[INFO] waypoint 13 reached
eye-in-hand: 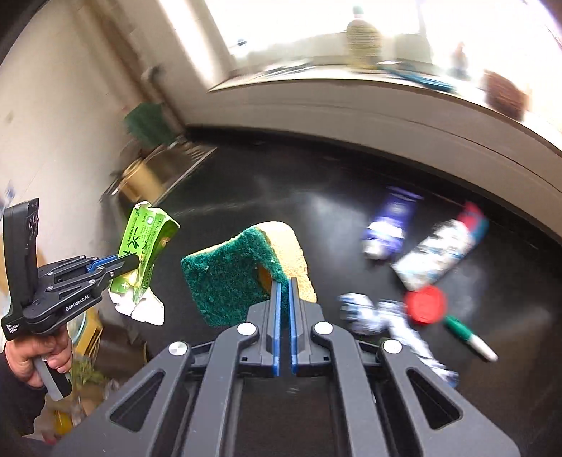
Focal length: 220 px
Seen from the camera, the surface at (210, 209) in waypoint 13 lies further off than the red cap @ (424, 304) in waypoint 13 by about 24.8 cm.
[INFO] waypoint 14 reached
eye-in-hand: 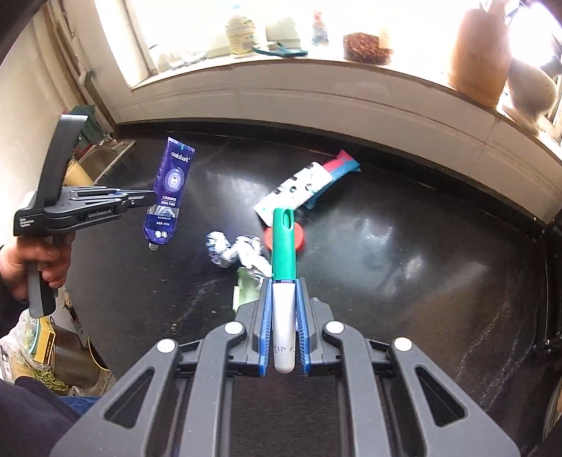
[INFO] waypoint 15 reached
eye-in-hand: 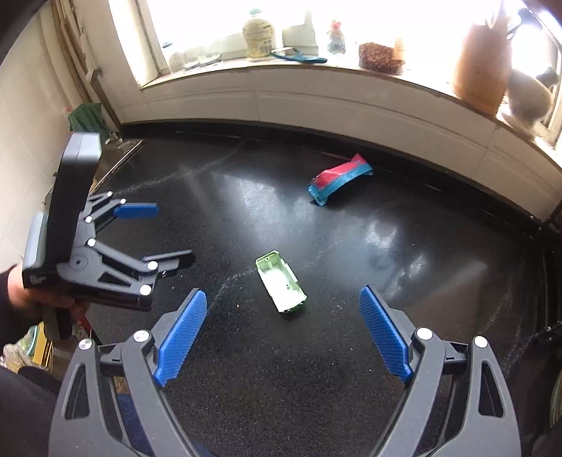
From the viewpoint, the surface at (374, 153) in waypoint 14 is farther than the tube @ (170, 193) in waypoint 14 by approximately 6.9 cm.
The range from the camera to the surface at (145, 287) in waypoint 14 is 28.2 cm.
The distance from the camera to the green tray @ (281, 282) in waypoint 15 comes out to 25.4 cm.
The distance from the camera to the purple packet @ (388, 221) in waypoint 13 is 29.5 cm.
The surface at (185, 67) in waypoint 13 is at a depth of 49.2 cm.
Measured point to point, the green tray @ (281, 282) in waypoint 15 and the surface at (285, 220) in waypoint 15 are 10.4 cm apart.
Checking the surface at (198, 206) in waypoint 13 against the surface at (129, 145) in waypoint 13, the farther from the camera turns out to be the surface at (129, 145) in waypoint 13.
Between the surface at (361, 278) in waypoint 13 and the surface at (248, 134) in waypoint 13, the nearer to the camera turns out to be the surface at (361, 278) in waypoint 13.
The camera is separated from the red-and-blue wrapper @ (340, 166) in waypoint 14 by 30.7 cm.
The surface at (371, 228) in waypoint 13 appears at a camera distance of 30.5 cm.
